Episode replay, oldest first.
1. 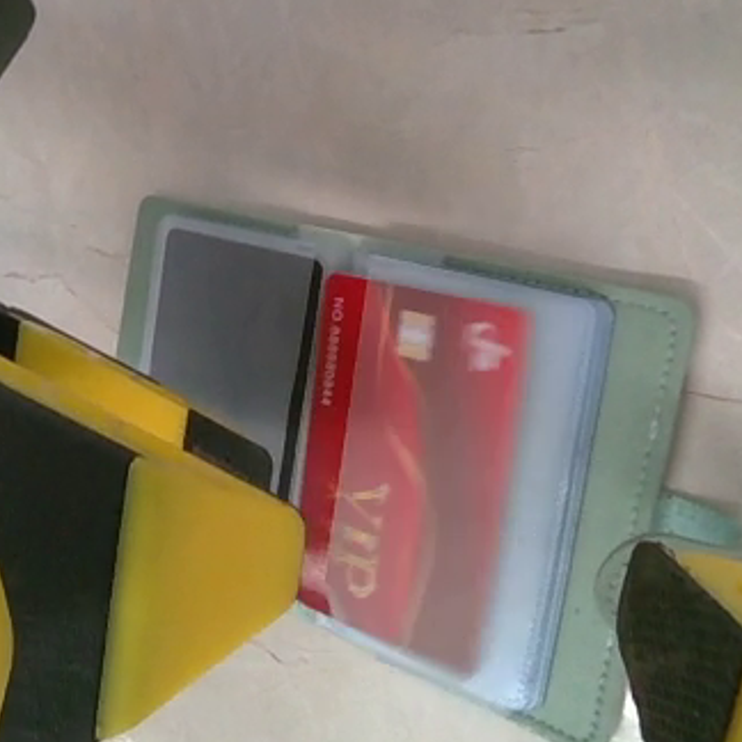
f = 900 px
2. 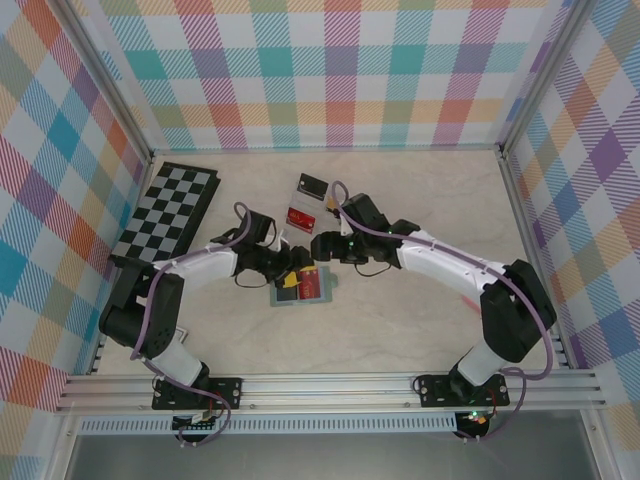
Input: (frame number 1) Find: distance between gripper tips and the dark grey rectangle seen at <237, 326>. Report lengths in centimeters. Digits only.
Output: 15.6
